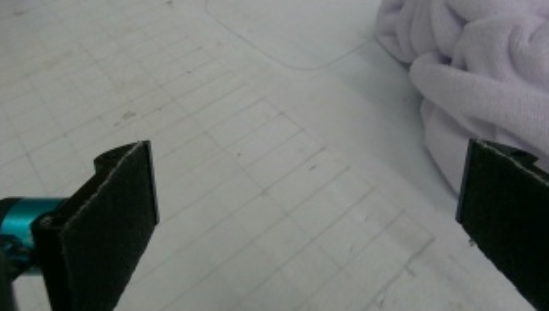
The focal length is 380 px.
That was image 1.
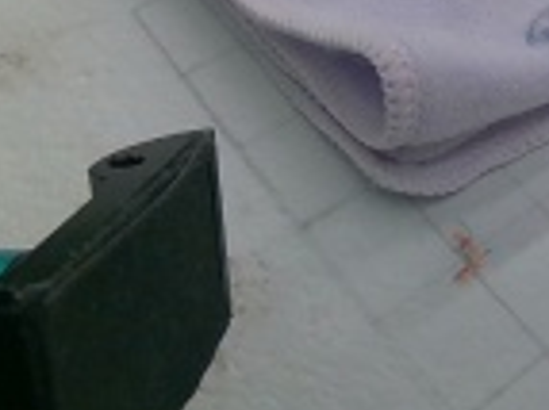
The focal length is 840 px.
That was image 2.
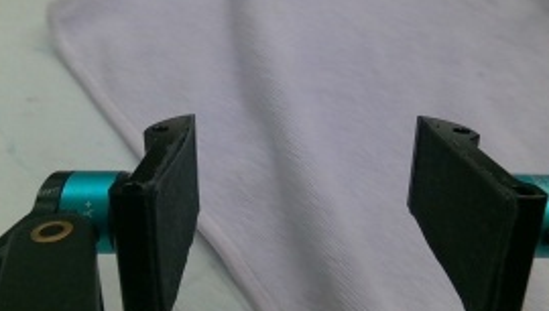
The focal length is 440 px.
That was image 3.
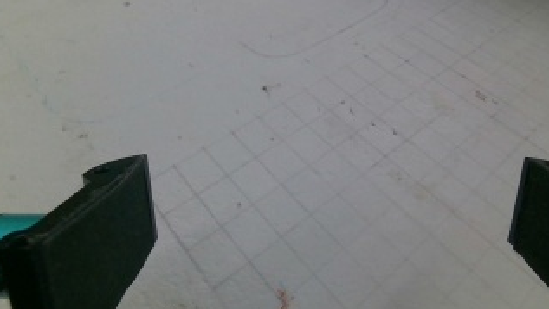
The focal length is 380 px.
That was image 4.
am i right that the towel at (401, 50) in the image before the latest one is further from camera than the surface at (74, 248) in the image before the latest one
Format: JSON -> {"value": true}
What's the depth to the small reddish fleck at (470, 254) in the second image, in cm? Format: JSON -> {"value_cm": 15.5}
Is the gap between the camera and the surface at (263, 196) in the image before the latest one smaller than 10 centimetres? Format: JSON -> {"value": false}
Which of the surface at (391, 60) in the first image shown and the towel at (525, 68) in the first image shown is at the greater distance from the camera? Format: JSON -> {"value": "surface at (391, 60) in the first image shown"}
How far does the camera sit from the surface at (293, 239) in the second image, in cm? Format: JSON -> {"value_cm": 16.3}
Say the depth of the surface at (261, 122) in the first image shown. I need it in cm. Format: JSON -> {"value_cm": 24.2}
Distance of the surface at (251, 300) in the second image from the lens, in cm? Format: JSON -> {"value_cm": 15.7}
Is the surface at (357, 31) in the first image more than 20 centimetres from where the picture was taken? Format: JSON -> {"value": true}
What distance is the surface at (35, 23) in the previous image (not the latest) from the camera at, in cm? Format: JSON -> {"value_cm": 23.5}
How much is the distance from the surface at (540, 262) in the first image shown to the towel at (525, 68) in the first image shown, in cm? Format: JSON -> {"value_cm": 12.4}
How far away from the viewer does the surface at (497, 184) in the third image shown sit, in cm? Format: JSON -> {"value_cm": 7.7}
